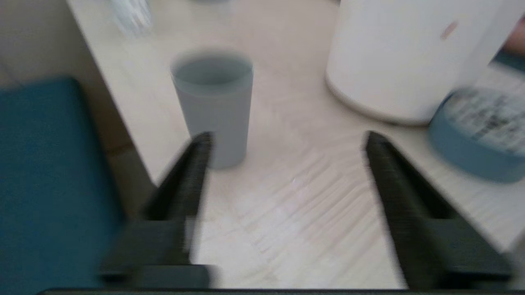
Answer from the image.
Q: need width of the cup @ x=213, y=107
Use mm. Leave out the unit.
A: 69
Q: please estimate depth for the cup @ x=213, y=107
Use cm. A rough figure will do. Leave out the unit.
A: 25
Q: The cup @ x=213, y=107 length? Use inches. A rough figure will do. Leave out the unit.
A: 5
